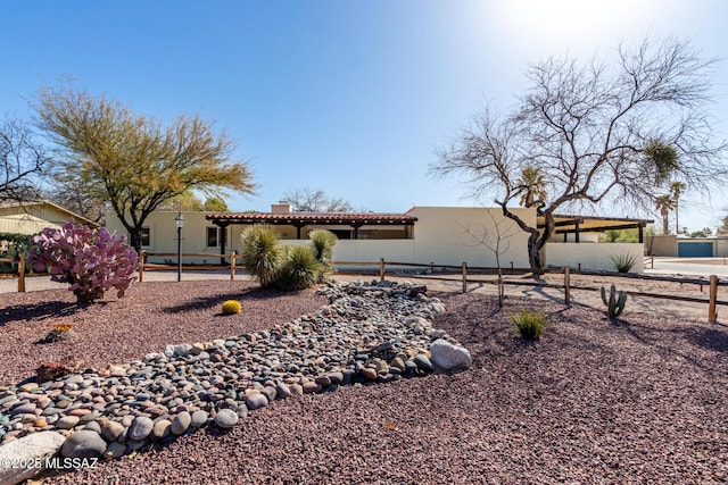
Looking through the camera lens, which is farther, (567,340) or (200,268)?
(200,268)

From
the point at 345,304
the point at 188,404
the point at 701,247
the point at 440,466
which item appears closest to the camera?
the point at 440,466

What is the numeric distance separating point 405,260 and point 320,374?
13.4 metres

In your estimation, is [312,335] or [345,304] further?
[345,304]

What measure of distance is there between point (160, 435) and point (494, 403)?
299 cm

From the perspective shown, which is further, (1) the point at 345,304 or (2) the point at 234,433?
(1) the point at 345,304

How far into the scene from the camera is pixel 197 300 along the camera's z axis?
727 centimetres

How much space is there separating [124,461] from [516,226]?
17405 millimetres

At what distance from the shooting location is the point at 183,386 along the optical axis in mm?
3516

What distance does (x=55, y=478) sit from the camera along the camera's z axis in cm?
232

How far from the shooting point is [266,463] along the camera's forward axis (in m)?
2.42

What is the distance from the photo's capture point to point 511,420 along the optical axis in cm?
303

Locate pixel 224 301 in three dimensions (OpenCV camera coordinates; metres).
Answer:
(-2.98, 1.27, 7.22)

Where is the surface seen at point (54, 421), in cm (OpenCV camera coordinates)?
(-264, 153, 287)

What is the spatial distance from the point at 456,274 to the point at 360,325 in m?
9.07

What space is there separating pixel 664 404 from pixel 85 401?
5.50 meters

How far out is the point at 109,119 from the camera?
1512cm

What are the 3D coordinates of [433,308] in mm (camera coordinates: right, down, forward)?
(1475, 1391, 7113)

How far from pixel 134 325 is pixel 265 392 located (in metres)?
3.48

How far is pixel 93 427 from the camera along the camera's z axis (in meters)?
2.73

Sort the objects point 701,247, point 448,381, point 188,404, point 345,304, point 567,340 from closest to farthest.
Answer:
point 188,404
point 448,381
point 567,340
point 345,304
point 701,247

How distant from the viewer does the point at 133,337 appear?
16.2 ft

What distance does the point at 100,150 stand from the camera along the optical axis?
14.8 m
